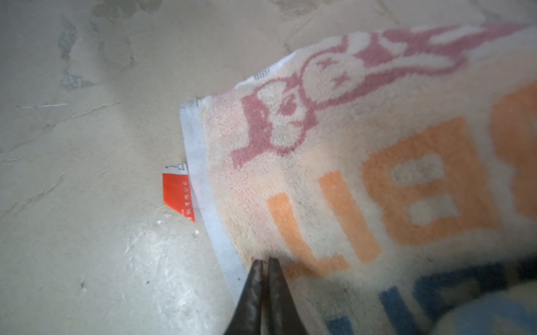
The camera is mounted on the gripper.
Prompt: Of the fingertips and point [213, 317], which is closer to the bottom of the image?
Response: Point [213, 317].

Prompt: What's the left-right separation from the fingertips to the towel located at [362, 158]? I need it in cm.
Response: 3.7 centimetres to the right.

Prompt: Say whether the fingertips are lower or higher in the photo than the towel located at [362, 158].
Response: Lower.

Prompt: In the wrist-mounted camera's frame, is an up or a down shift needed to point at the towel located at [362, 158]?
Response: Up.

